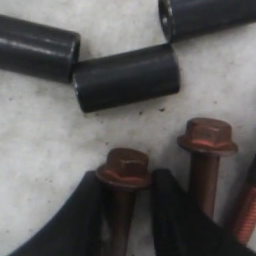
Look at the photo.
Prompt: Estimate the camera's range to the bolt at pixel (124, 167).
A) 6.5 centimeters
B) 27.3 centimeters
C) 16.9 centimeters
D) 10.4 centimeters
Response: D

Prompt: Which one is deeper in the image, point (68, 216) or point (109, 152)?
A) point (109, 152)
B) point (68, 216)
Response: A

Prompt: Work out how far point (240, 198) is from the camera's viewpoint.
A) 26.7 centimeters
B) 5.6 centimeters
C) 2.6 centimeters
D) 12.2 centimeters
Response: D

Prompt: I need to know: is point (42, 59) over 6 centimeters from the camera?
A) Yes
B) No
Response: A

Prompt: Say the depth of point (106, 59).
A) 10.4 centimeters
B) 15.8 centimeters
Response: A

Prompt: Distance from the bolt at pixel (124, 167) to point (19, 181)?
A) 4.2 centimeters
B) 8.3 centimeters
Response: A

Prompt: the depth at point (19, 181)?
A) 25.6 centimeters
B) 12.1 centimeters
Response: B

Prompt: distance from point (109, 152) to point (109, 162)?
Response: 1.3 centimeters.

